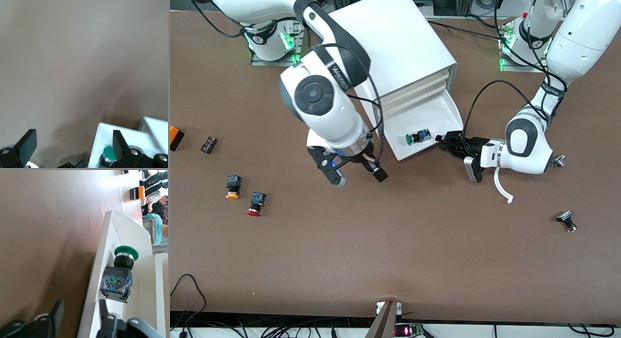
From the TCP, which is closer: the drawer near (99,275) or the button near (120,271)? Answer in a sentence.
Given the drawer near (99,275) and the button near (120,271), the closer one to the gripper is the drawer.

